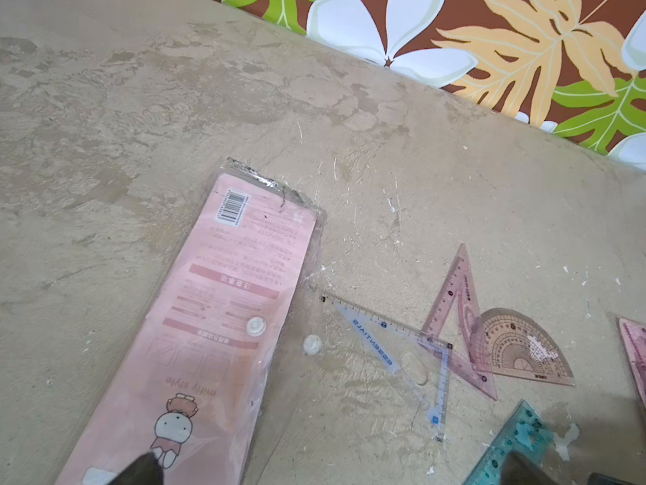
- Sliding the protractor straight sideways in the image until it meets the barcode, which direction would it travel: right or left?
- left
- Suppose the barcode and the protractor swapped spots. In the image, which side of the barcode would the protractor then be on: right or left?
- left
